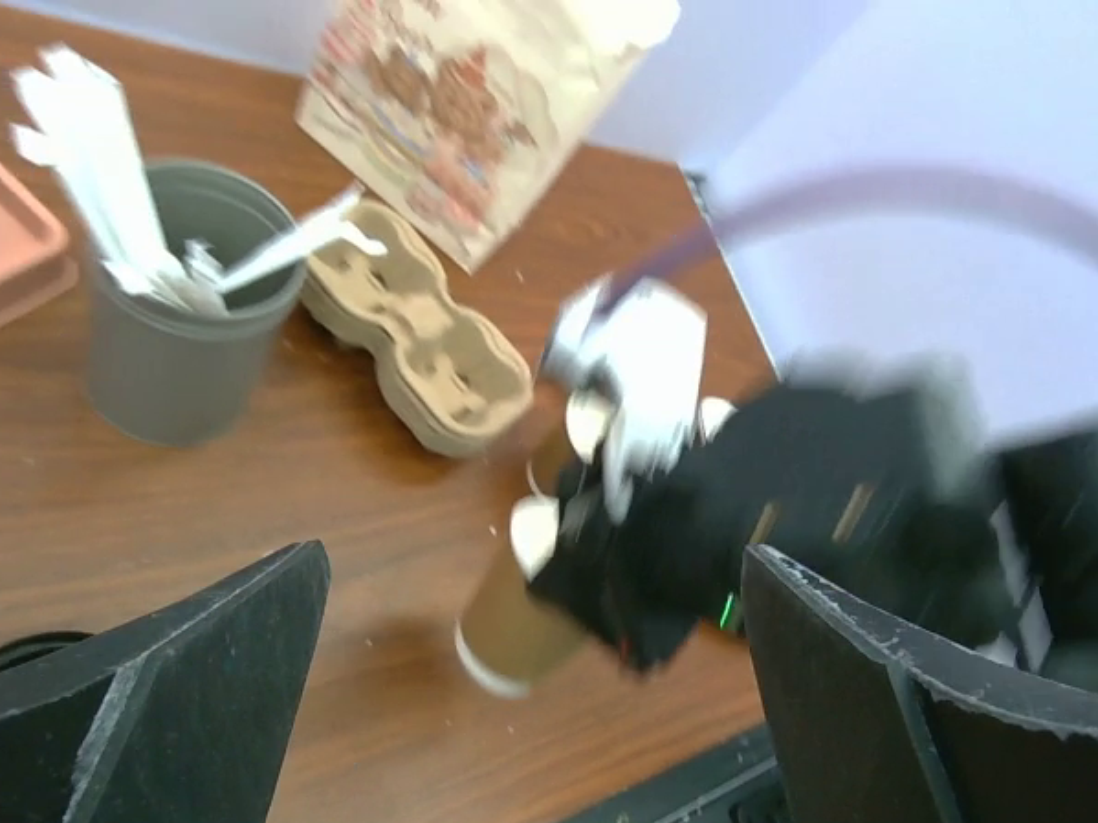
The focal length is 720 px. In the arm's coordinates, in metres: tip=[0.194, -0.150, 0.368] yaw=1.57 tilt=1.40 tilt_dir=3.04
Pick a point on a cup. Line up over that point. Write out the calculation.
Cup: pixel (175, 374)
Where the gripper would land: (232, 756)
Gap right in the picture ≈ -0.087 m
Gap up in the picture ≈ 0.185 m
Picture right, in the arm's axes = (cos(yaw), sin(yaw)) = (cos(1.57), sin(1.57)) = (0.001, 1.000)
Picture up, in the arm's axes = (-sin(yaw), cos(yaw)) = (-1.000, 0.001)
Move = gap right × picture right + gap up × picture up = -0.087 × (0.001, 1.000) + 0.185 × (-1.000, 0.001) = (-0.185, -0.087) m
Goal = tip + move = (0.194, -0.150) + (-0.185, -0.087) = (0.009, -0.237) m
Distance to move = √((-0.185)² + (-0.087)²) = 0.204 m
Lined up to begin with (within 0.02 m)? 0.204 ≥ 0.02, so no
